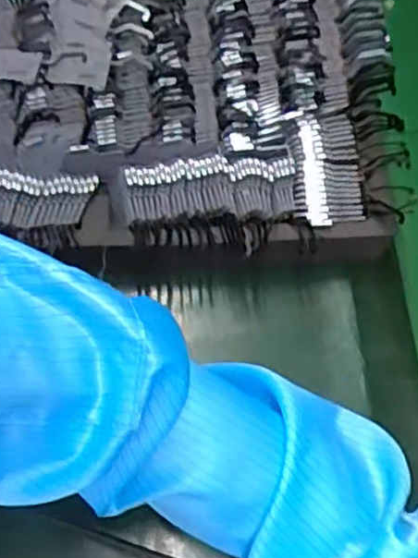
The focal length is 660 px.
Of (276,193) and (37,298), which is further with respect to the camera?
(276,193)

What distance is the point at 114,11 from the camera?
54.5 cm

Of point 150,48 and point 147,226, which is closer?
point 147,226

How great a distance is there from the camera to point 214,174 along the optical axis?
1.632ft

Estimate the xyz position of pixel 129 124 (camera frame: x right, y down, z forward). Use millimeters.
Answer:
(-61, -117, 515)

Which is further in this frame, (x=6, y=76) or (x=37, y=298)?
(x=6, y=76)

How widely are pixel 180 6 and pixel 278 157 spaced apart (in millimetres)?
158

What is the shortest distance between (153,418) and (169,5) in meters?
0.374

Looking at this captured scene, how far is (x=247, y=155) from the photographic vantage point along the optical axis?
504 mm

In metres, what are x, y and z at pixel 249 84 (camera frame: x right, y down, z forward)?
(0.030, -0.148, 0.532)

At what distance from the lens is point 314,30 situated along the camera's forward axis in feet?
1.796

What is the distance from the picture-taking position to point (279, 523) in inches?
12.54

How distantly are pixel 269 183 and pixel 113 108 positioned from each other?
0.132 metres

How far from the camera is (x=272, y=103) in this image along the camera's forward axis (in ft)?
1.721

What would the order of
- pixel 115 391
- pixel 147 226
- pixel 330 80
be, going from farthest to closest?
pixel 330 80, pixel 147 226, pixel 115 391

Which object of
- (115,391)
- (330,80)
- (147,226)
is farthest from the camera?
(330,80)

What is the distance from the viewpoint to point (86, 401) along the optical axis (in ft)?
0.950

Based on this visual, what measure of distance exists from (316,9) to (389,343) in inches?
10.78

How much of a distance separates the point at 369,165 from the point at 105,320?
28.6 centimetres

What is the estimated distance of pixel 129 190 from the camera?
0.490 m

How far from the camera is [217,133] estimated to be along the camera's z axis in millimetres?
514

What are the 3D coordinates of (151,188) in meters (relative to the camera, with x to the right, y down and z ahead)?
(-0.043, -0.066, 0.489)

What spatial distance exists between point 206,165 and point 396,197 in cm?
13.7
